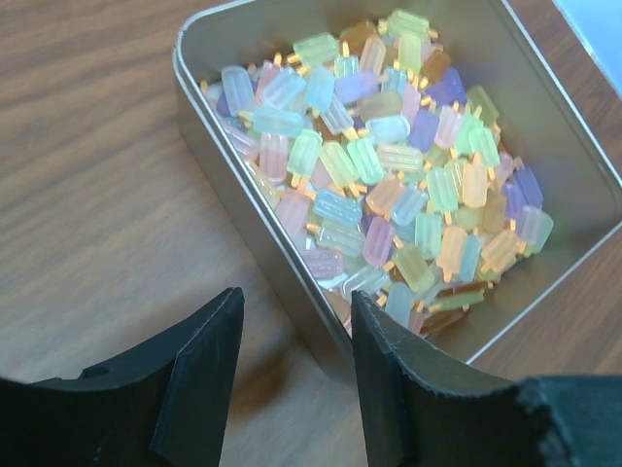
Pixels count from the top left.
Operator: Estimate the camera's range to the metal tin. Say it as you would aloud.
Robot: Twenty-three centimetres.
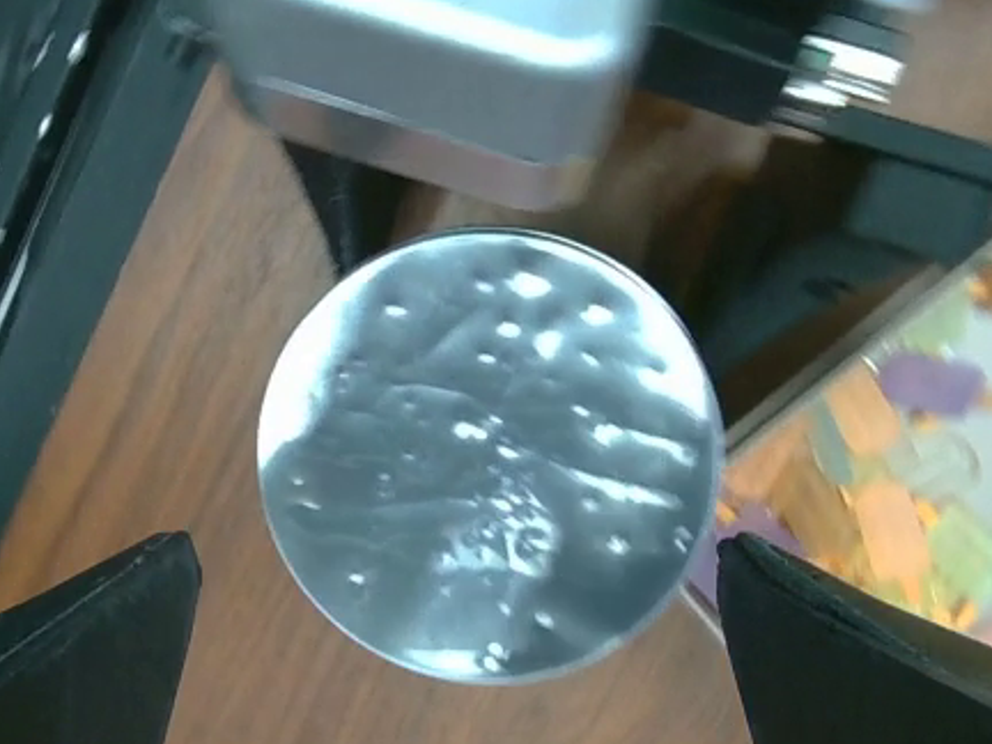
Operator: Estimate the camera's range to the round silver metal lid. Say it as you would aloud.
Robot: Sixteen centimetres.
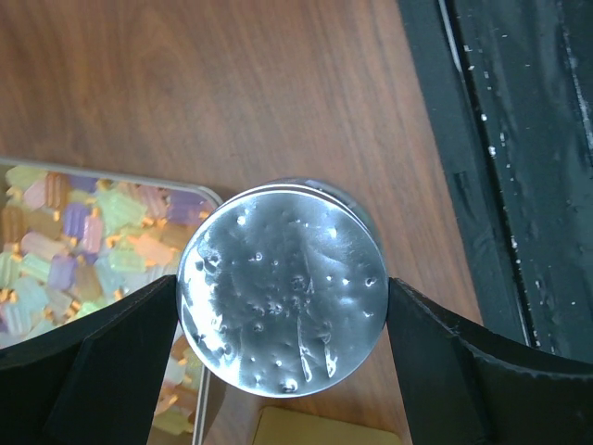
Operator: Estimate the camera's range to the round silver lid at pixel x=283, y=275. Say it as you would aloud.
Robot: Thirteen centimetres.
